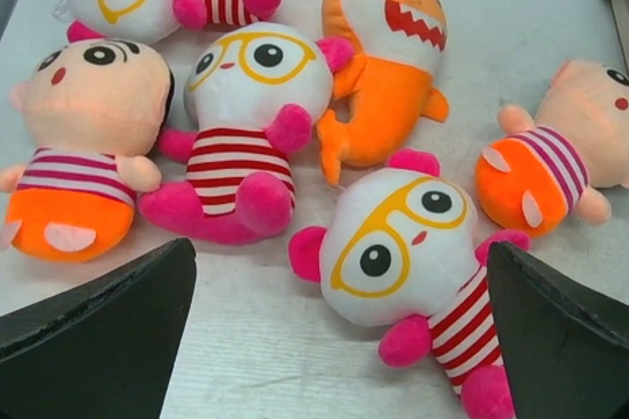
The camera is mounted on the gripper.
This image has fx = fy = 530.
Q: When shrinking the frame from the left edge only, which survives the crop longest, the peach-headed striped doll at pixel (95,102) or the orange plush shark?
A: the orange plush shark
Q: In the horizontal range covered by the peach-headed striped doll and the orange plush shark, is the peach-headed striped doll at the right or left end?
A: left
